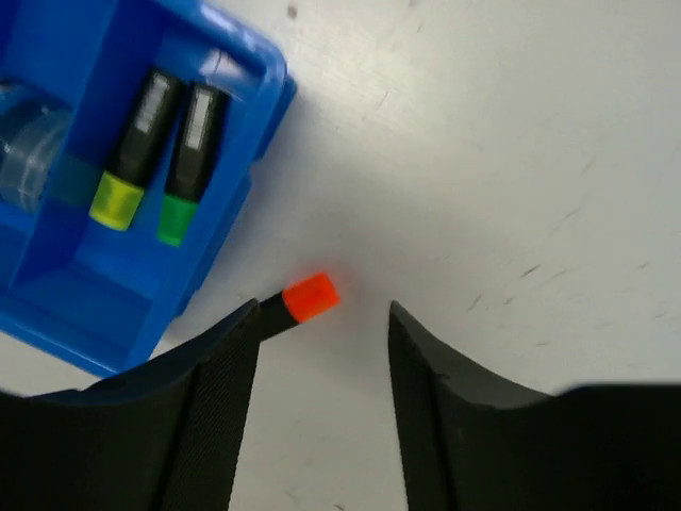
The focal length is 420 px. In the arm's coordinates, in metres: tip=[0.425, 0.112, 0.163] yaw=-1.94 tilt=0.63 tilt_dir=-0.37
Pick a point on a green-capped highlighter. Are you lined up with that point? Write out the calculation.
Green-capped highlighter: pixel (199, 135)
Spot straight below the gripper: (332, 232)
Offset right in the picture ≈ -0.083 m
Offset up in the picture ≈ 0.064 m
Picture right, in the arm's axes = (cos(yaw), sin(yaw)) = (cos(-1.94), sin(-1.94)) = (-0.361, -0.933)
Picture up, in the arm's axes = (-sin(yaw), cos(yaw)) = (0.933, -0.361)
Move = offset right · picture right + offset up · picture up = -0.083 · (-0.361, -0.933) + 0.064 · (0.933, -0.361) = (0.090, 0.054) m
Goal = tip + move = (0.425, 0.112) + (0.090, 0.054) = (0.515, 0.166) m
Distance to move = √(0.090² + 0.054²) = 0.105 m
Lined up (within 0.02 m)? 0.105 ≥ 0.02, so no
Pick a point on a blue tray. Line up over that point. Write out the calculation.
Blue tray: pixel (93, 293)
Spot straight below the gripper: (332, 232)
Offset right in the picture ≈ -0.160 m
Offset up in the picture ≈ -0.037 m
Picture right, in the arm's axes = (cos(yaw), sin(yaw)) = (cos(-1.94), sin(-1.94)) = (-0.361, -0.933)
Picture up, in the arm's axes = (-sin(yaw), cos(yaw)) = (0.933, -0.361)
Move = offset right · picture right + offset up · picture up = -0.160 · (-0.361, -0.933) + (-0.037) · (0.933, -0.361) = (0.023, 0.163) m
Goal = tip + move = (0.425, 0.112) + (0.023, 0.163) = (0.448, 0.275) m
Distance to move = √(0.023² + 0.163²) = 0.165 m
Lined up to begin with (within 0.02 m)? 0.165 ≥ 0.02, so no
